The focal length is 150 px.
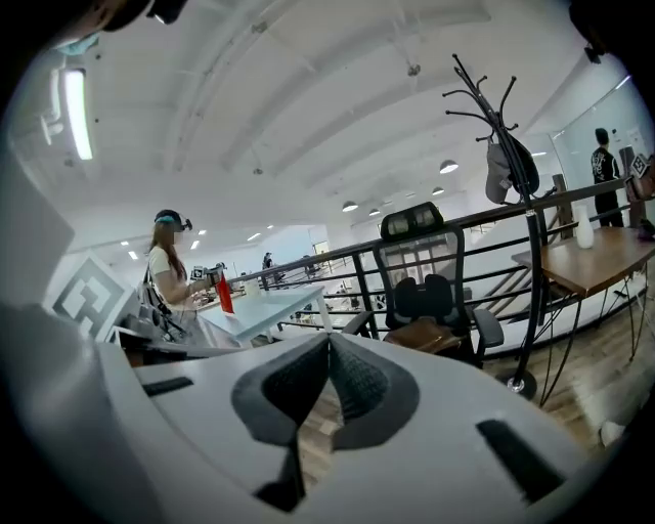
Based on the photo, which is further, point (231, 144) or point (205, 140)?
point (231, 144)

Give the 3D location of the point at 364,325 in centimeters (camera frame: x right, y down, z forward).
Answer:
(17.6, 32.7, 70.7)

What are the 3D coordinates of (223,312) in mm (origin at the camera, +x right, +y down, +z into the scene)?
(-920, 472, 1163)

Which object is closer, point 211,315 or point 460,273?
point 460,273

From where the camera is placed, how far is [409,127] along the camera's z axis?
9.058 feet

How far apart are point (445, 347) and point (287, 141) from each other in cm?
409.3

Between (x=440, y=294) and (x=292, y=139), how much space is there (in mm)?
3843

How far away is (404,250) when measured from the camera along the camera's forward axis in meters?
0.839

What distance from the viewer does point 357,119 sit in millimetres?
2596

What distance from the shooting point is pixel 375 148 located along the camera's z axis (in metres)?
3.570

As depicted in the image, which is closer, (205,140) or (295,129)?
(205,140)

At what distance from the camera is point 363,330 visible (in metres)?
0.737

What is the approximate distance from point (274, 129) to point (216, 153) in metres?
1.327

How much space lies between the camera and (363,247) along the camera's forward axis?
1.159 m

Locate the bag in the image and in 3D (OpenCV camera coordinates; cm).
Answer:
(427,334), at (48.4, 37.0, 64.1)

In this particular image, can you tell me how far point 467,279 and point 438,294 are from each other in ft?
1.262

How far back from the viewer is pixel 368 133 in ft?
9.976

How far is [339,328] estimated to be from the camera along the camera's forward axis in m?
1.475
